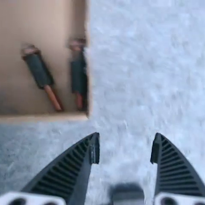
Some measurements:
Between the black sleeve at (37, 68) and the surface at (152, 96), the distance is 127 mm.
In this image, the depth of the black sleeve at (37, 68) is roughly 206 mm.
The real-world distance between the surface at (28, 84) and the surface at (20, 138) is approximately 61 mm.
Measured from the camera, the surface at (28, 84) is 223 mm away.
